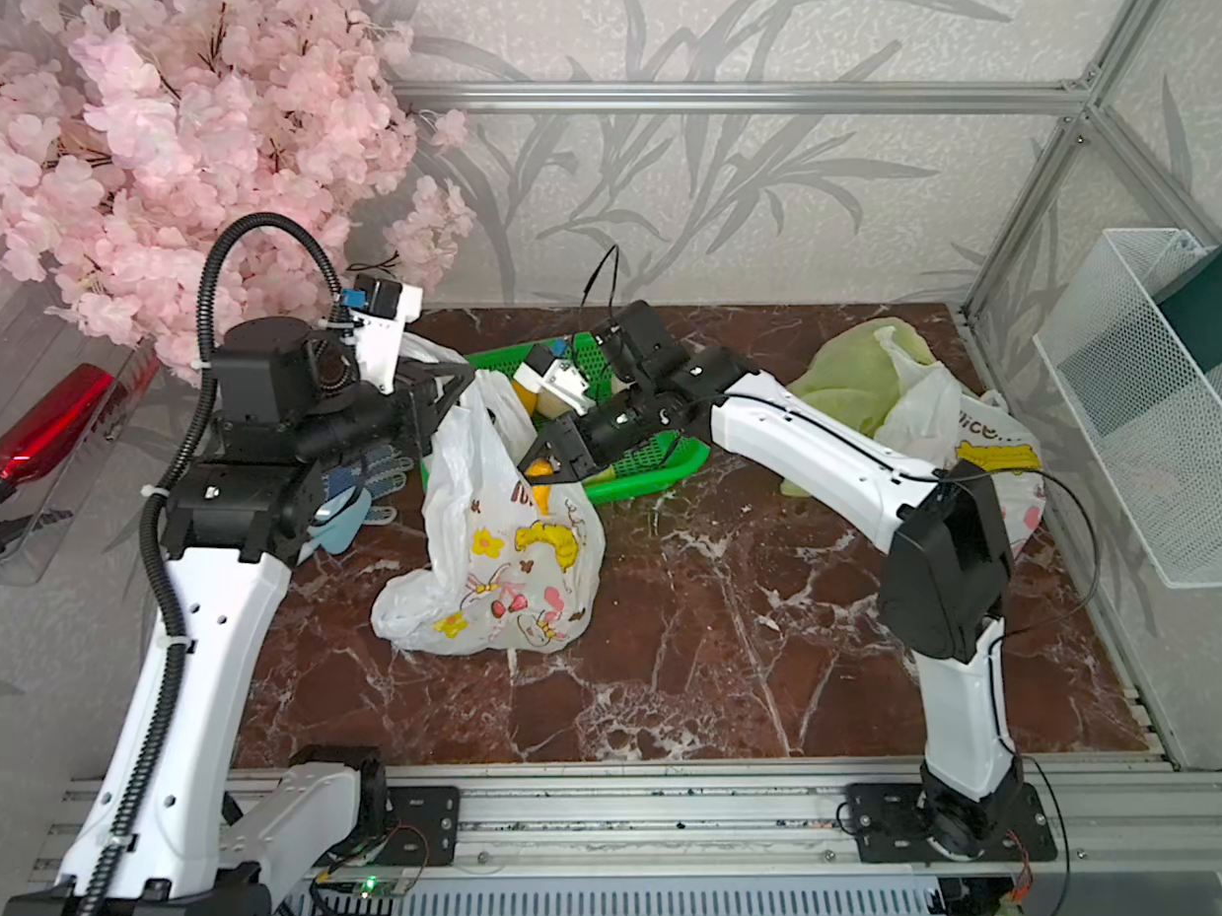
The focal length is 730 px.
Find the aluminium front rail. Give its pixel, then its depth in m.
(1117, 823), 0.764 m
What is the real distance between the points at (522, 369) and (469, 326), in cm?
47.7
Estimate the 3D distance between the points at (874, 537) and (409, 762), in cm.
57.0
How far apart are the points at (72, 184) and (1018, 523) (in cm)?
102.5
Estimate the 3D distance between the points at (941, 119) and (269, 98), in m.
0.863
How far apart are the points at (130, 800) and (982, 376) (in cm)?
119.4
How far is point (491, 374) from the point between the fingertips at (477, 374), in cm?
7.2
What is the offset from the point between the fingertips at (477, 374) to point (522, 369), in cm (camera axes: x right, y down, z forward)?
3.2, -0.5, 8.8
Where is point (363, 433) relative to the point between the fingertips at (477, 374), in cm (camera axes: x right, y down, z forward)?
-7.4, 4.6, -10.1
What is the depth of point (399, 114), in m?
0.804
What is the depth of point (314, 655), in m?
0.867
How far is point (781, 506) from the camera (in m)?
0.997
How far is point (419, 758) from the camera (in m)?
0.795
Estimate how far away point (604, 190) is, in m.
1.107
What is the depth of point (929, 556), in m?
0.489
